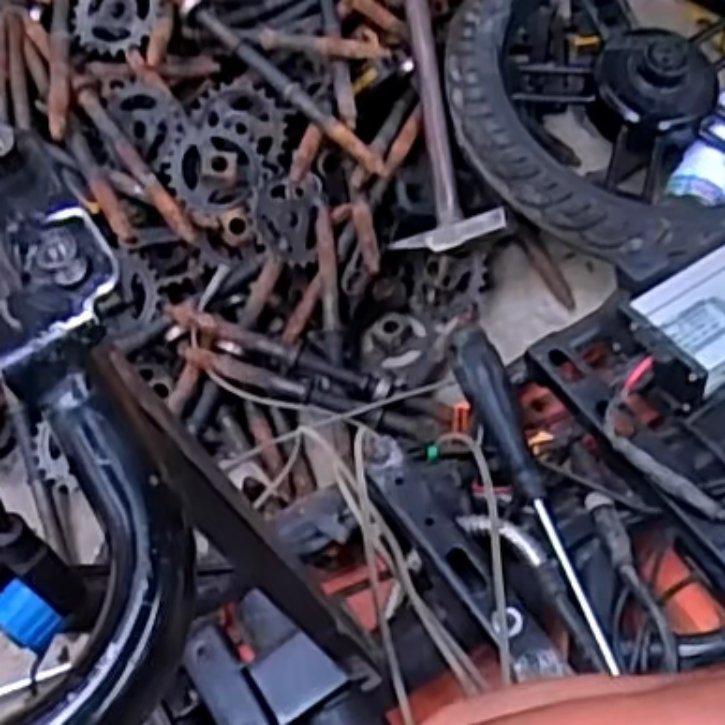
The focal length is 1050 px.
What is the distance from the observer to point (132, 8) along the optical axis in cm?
101.9

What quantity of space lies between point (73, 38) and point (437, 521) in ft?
2.26

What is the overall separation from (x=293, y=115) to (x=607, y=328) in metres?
0.48

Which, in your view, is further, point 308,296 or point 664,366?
point 308,296

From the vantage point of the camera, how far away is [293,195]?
1.01 meters

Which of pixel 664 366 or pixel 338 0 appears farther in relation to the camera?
pixel 338 0

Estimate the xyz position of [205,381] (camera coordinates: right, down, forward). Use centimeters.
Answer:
(-14.2, 1.7, 95.4)

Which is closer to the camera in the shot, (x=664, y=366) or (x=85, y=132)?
(x=664, y=366)

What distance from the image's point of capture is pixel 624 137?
1031 millimetres

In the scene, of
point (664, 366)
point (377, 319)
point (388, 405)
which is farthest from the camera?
point (377, 319)

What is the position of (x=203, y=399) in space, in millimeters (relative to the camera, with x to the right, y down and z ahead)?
(-144, 34, 955)

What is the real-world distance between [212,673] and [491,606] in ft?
0.47

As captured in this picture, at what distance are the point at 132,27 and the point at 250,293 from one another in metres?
0.28

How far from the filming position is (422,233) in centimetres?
102.9

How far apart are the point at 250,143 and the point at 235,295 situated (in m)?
0.15

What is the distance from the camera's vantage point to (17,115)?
104.3 centimetres

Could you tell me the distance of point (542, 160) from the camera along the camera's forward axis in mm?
950

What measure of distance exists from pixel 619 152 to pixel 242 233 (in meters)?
0.38

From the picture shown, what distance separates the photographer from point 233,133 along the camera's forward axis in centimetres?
102.1

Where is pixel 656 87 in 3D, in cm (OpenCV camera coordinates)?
(28.7, -26.9, 101.8)

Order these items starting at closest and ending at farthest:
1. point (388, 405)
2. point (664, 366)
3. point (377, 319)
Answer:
point (664, 366) < point (388, 405) < point (377, 319)

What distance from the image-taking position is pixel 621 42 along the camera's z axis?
40.67 inches

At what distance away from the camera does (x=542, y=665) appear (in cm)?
51.2
